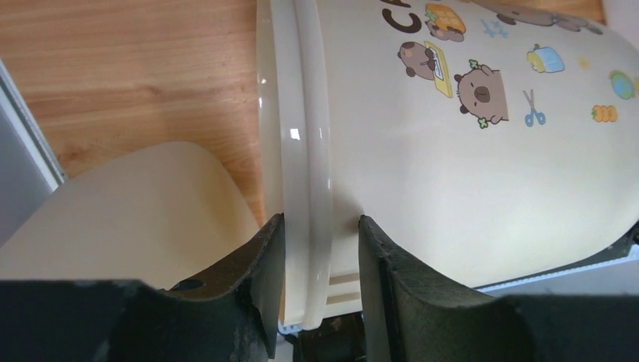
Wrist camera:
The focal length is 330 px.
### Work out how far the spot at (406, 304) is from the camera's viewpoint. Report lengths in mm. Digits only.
65

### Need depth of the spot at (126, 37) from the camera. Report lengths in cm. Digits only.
29

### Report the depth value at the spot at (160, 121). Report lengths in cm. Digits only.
33

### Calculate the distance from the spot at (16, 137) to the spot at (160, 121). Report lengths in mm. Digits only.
138

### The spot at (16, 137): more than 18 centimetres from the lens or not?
yep

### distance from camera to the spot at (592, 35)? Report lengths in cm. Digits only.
19

